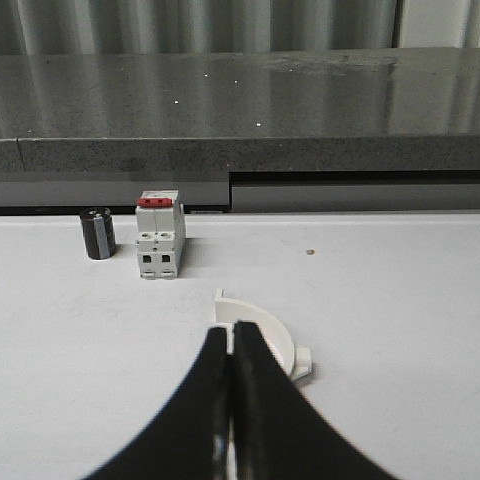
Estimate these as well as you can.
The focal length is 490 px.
Prompt: After a pan to centre the red switch that goes twice as far as needed, on which side of centre does the red switch end up, right or left?
Response: Right

Prompt: From the camera's perspective, if the gripper moves sideways to knock the red switch aside, is the gripper side farthest from the red switch its left or right?
Response: Right

Prompt: If a marble started at the black cylinder located at 98,232 and rolled straight toward the right edge of the photo, would it cross the photo's centre line?
Response: Yes

Prompt: To centre the black cylinder located at 98,232 by trimming the frame, which side should I trim, right or left?
Response: Right

